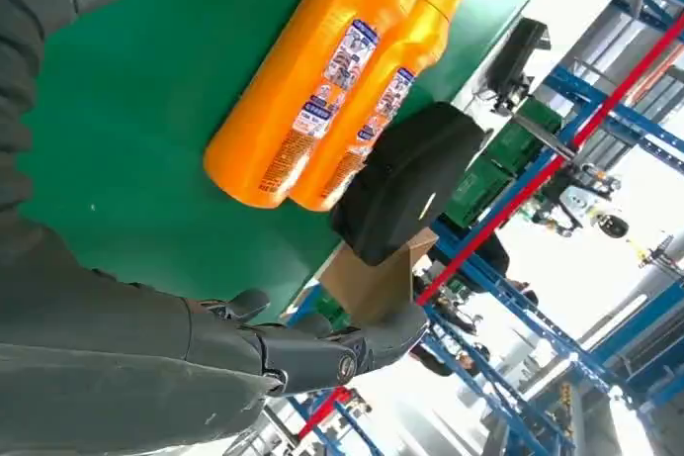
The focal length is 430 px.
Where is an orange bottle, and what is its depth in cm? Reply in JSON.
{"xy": [276, 125], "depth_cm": 34.7}
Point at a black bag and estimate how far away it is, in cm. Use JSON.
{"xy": [398, 194], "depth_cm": 63.3}
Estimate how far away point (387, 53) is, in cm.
39.7
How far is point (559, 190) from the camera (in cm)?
413.2
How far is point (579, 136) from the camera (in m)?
2.294
